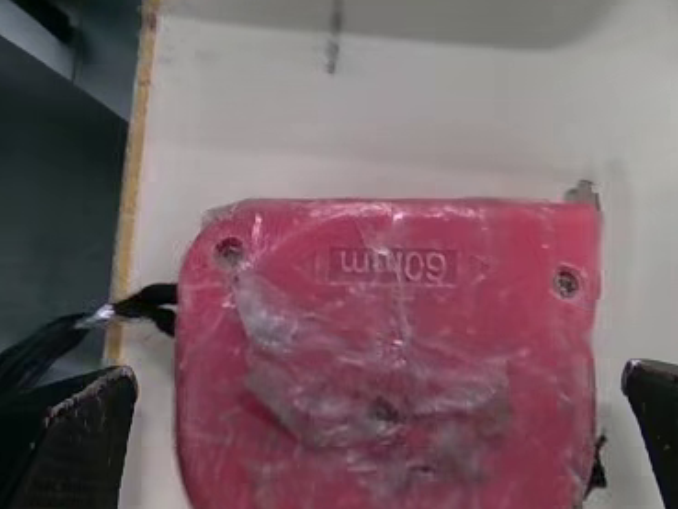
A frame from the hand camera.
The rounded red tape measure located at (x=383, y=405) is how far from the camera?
90 millimetres
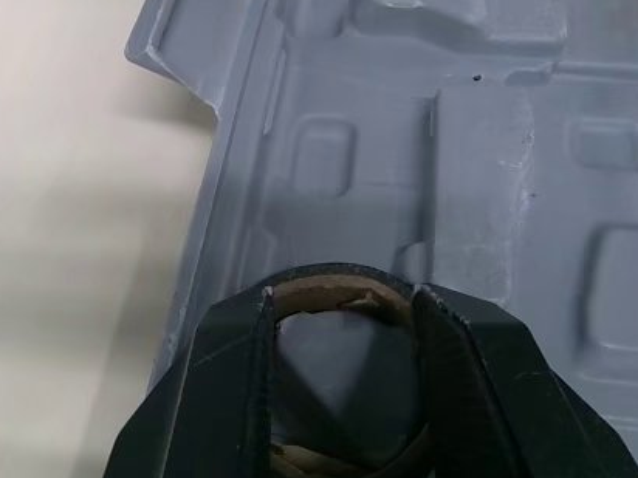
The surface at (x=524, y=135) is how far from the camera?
128 millimetres
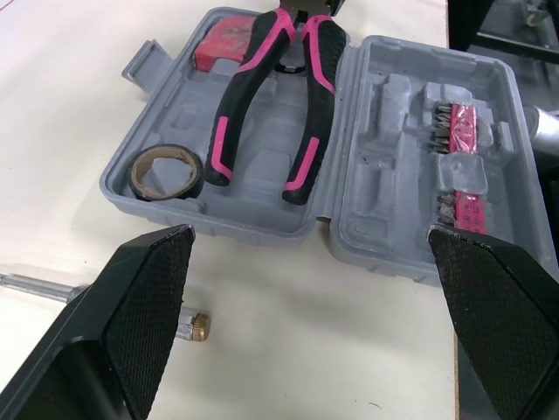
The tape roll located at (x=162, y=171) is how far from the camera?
200 millimetres
